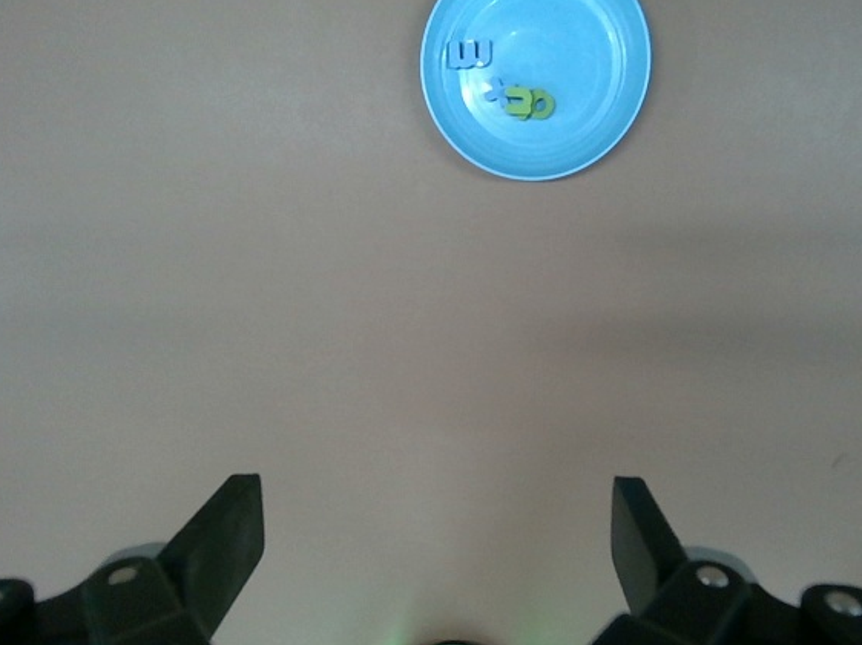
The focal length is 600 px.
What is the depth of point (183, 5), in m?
0.547
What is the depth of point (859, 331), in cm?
56.8
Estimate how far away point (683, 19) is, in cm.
52.2
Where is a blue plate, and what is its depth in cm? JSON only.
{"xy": [536, 42], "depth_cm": 53.0}
